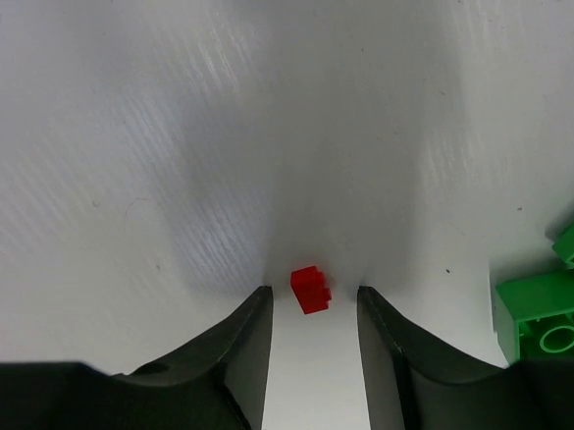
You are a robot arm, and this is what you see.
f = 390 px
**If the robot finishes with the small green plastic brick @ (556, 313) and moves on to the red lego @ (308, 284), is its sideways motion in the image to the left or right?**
left

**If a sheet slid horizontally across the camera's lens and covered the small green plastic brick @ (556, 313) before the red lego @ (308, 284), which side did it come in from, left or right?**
right

